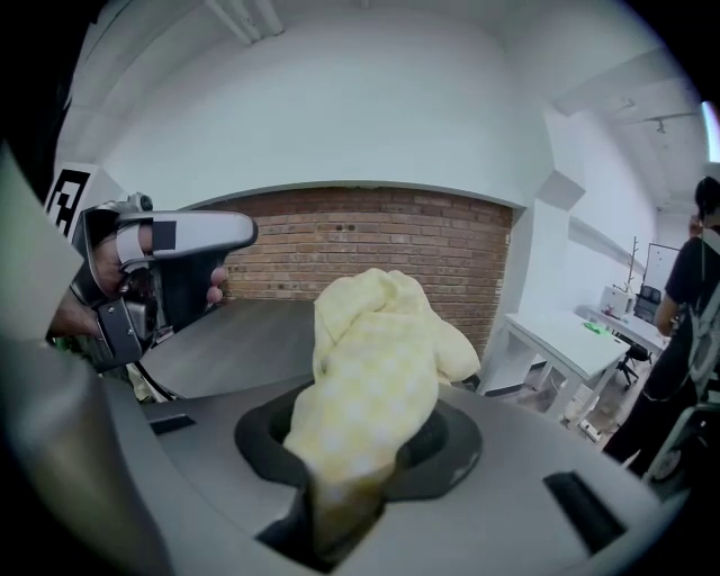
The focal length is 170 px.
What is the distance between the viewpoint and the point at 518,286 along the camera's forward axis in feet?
2.726

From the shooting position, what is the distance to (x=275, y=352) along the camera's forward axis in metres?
0.536

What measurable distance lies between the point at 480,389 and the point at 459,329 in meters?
0.468

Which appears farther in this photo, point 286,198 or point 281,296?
point 281,296

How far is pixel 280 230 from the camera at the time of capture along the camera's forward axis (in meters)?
0.916

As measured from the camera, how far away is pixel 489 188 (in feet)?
2.263

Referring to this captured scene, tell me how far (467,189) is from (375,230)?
1.739 feet

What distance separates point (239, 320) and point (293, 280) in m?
0.384

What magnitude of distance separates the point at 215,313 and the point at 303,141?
3.376 ft

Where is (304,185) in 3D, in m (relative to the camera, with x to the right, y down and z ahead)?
(-0.277, -0.521, 0.754)

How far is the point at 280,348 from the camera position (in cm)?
56.3

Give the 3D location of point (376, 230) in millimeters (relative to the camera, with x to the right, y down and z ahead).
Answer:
(91, -325, 905)

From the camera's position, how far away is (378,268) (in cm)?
96.6

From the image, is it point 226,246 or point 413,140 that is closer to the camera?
point 226,246

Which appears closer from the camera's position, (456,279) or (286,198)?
(286,198)

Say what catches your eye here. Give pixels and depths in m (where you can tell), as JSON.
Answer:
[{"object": "white desk", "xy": [563, 336]}, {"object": "brick wall", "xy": [370, 243], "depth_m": 0.927}, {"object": "cloth", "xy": [370, 361]}]

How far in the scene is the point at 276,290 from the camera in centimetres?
101.9

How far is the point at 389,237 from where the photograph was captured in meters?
0.916
